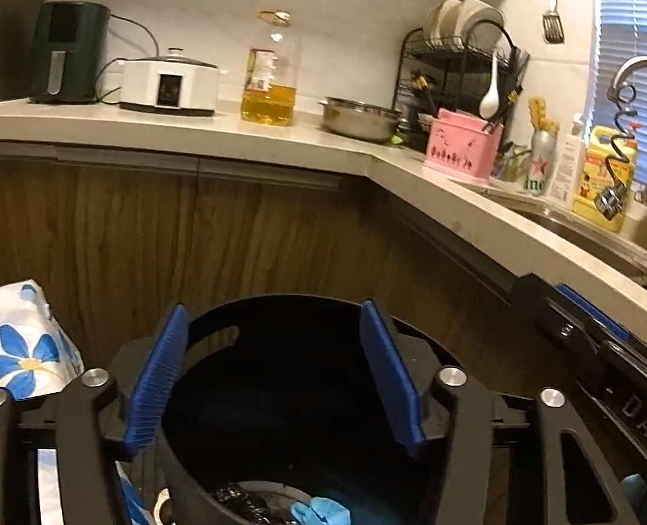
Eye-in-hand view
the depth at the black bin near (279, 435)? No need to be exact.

38 centimeters

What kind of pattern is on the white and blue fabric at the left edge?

Floral

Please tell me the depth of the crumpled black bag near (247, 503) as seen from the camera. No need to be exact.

37 centimeters

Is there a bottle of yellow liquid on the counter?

Yes, a clear bottle with yellow liquid in it stands on the counter.

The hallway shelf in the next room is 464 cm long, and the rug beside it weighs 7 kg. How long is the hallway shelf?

464 cm

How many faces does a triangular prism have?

A triangular prism has five faces.

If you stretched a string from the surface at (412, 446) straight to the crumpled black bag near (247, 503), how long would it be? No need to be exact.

40 centimeters

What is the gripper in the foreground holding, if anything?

Nothing, its jaws are open

